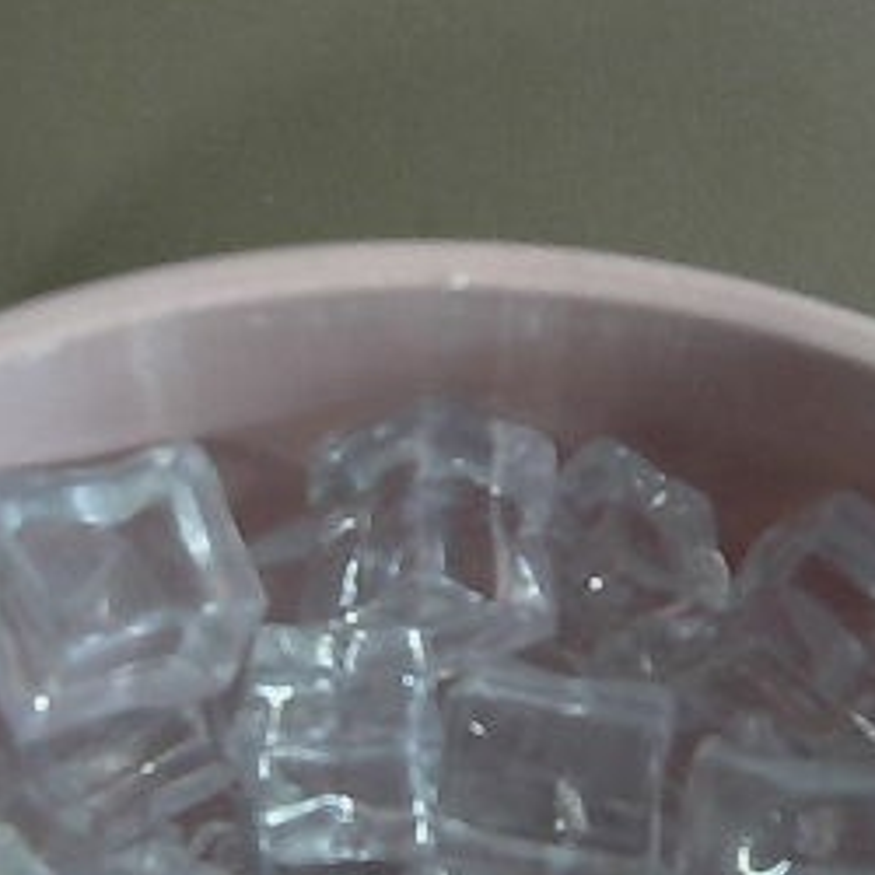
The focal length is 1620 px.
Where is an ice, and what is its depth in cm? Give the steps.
Location: (99, 575)
Opposite edges: (79, 463), (131, 713)
Size in pixels = √((131 − 79)² + (713 − 463)²) = 255 px
Physical size ≈ 2.6 cm
Depth = focal length × physical size / size in pixels = 1620 × 2.6 / 255 = 16.5 cm
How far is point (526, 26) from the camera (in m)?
0.218
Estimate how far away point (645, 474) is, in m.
0.179
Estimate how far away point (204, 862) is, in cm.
16.9
